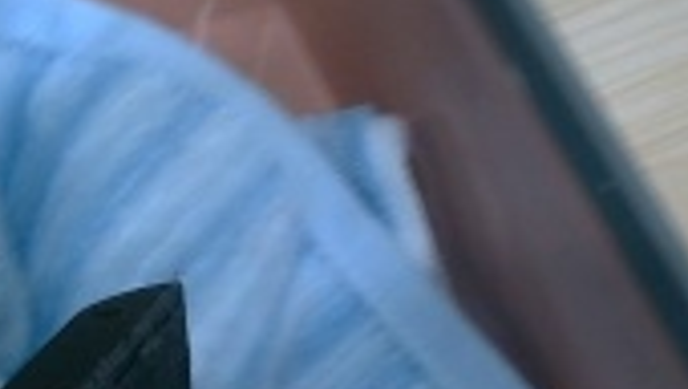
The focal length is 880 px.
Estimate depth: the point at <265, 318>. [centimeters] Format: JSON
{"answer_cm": 17.4}

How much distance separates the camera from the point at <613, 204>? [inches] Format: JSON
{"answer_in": 5.7}

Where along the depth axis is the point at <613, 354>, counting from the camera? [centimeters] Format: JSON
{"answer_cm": 16.0}

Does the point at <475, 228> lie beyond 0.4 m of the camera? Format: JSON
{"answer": false}

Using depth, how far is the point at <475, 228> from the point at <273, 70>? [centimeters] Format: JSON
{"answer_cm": 7.9}

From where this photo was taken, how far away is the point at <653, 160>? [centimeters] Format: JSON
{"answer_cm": 24.8}

